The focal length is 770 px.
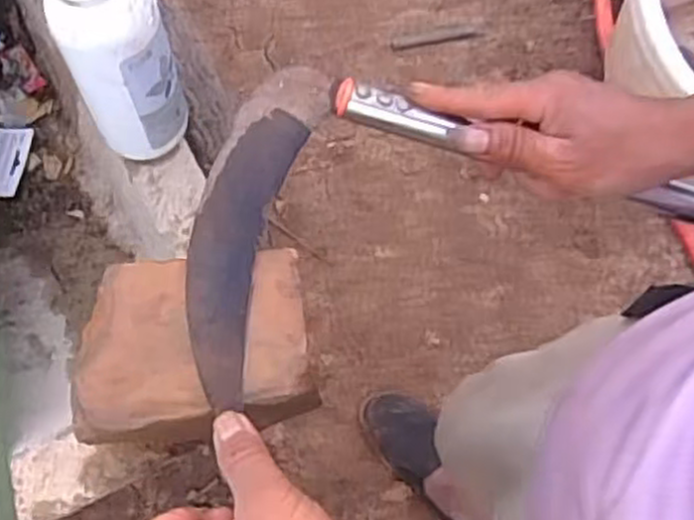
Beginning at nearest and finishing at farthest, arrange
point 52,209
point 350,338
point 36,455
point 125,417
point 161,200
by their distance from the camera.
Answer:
point 125,417 < point 36,455 < point 161,200 < point 52,209 < point 350,338

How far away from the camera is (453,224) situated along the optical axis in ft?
4.54

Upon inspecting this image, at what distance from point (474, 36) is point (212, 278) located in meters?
1.20

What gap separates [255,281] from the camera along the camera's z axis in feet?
1.42

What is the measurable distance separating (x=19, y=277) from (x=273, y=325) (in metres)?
0.51

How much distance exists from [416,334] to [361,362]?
0.347ft

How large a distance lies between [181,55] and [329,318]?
0.69 m

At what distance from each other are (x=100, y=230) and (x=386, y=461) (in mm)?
618

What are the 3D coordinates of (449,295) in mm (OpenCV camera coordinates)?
(162, 55, 1351)

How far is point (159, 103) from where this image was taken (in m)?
0.50

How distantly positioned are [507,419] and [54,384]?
379mm

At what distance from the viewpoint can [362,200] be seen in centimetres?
138.3

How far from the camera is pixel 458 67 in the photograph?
1.48m

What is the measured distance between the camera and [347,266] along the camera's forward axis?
1340 millimetres

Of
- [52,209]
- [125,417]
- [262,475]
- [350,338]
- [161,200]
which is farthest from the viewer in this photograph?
[350,338]

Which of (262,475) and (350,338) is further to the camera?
(350,338)

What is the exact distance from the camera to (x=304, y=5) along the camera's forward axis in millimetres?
1489

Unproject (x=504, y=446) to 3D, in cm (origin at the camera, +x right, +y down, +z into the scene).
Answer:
(12.5, 15.2, 69.1)

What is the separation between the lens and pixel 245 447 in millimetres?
383

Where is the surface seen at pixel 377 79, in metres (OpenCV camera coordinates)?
(0.052, -0.339, 1.453)

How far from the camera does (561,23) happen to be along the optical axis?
1.53 metres

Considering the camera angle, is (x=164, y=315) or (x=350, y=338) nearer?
(x=164, y=315)
